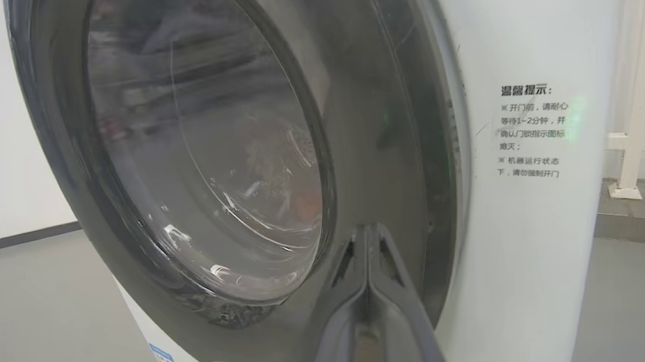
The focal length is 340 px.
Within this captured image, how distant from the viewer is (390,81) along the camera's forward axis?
5.32 inches

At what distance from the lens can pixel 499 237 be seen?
0.572 ft

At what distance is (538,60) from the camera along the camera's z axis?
0.449 feet

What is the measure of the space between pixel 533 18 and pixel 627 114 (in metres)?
0.889

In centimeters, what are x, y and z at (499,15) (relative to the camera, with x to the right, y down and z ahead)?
(7.8, -7.3, 14.0)

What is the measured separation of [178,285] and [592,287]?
0.756 meters

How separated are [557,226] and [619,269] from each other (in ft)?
2.461

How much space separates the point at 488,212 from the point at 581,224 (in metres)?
0.043

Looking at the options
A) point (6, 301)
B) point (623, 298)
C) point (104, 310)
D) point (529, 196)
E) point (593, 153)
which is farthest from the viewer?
point (6, 301)

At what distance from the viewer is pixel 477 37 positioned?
0.148m

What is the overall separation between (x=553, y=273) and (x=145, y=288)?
1.293 ft

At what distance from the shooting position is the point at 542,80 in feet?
0.454

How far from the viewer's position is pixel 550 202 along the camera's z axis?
0.154 m

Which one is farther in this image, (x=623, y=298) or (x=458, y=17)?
(x=623, y=298)

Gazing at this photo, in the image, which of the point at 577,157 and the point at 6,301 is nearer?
the point at 577,157

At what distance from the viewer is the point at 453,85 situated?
0.530ft

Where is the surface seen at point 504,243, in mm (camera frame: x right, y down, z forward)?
(99, 34, 174)

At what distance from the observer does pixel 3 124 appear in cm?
120.2

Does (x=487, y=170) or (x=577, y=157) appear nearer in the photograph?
(x=577, y=157)

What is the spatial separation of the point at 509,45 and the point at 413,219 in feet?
0.291

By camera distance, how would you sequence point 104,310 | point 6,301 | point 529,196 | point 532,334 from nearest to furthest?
point 529,196
point 532,334
point 104,310
point 6,301

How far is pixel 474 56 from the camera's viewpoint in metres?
0.151

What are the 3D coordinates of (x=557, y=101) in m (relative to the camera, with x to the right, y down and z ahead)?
(0.103, -0.035, 0.138)
